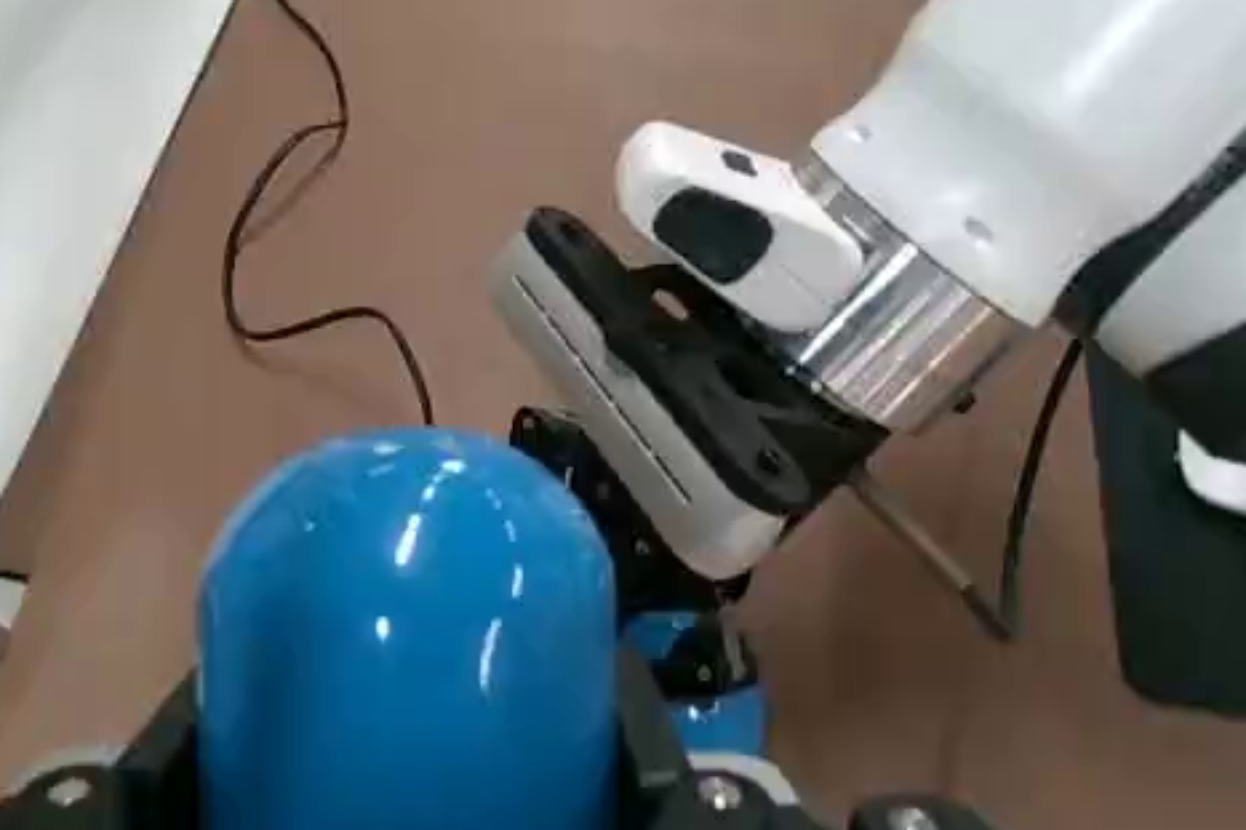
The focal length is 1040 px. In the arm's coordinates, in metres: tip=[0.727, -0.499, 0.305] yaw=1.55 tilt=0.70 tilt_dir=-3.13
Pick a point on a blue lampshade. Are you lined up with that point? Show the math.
Blue lampshade: at (401, 703)
Spot straight below the gripper: (430, 689)
Gap right in the picture ≈ 0.002 m
Gap up in the picture ≈ -0.015 m
Picture right, in the arm's axes = (cos(yaw), sin(yaw)) = (cos(1.55), sin(1.55)) = (0.021, 1.000)
Picture up, in the arm's axes = (-sin(yaw), cos(yaw)) = (-1.000, 0.021)
Move = gap right * picture right + gap up * picture up = 0.002 * (0.021, 1.000) + (-0.015) * (-1.000, 0.021) = (0.015, 0.002) m
Target = tip + move = (0.727, -0.499) + (0.015, 0.002) = (0.742, -0.497) m
Distance to move = sqrt(0.015^2 + 0.002^2) = 0.015 m
Lined up (within 0.02 m)? 0.015 < 0.02, so yes
